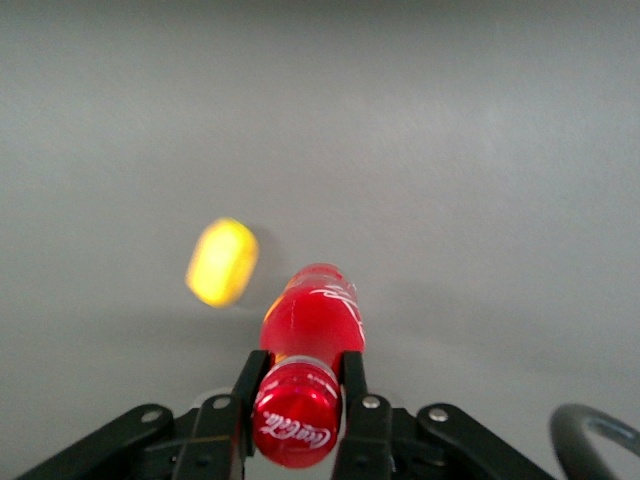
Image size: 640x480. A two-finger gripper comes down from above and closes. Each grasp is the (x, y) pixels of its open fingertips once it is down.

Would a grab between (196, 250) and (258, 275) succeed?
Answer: Yes

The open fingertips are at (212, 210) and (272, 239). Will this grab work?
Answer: No

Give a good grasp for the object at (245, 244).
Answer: [[197, 248], [258, 274]]

